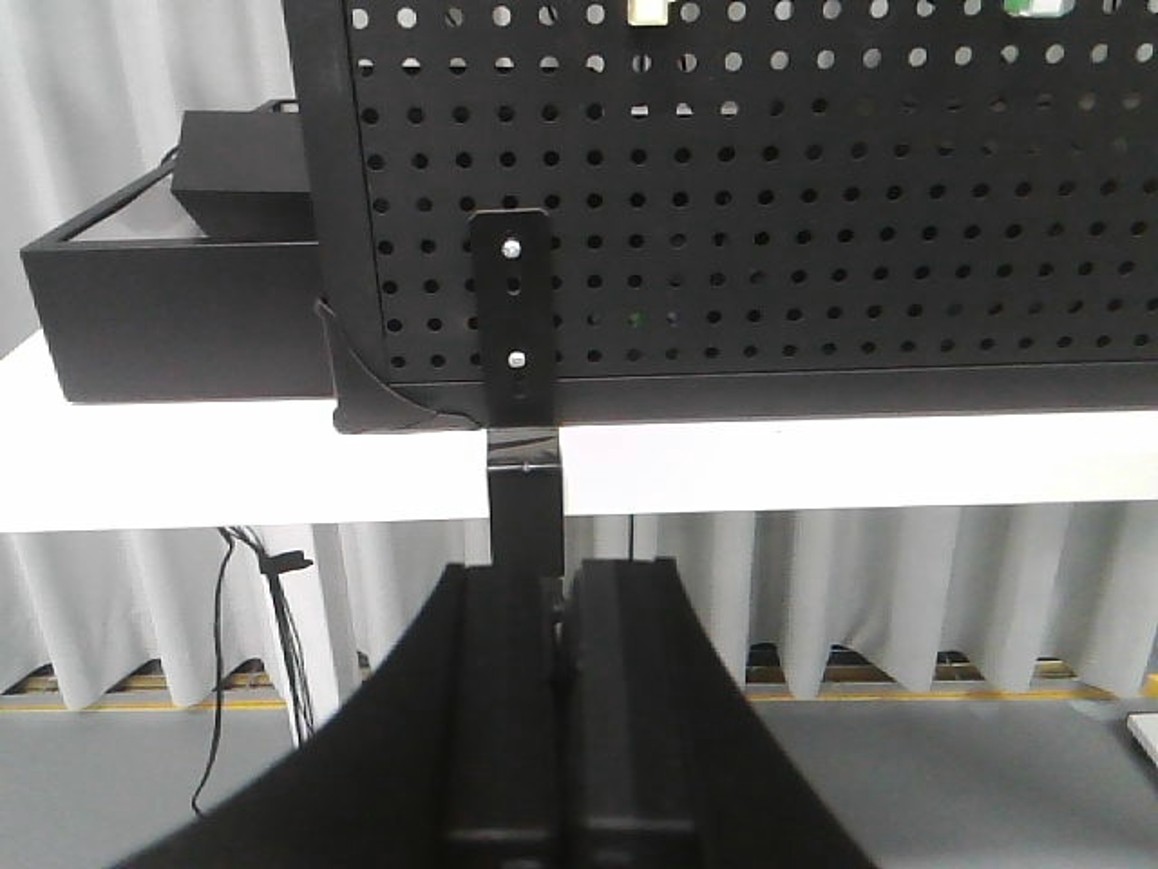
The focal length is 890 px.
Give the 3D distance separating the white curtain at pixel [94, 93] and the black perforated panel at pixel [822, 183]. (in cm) 98.9 cm
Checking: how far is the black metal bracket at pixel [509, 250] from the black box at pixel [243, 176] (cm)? 12.6 cm
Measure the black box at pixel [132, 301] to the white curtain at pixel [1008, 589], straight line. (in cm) 127.6 cm
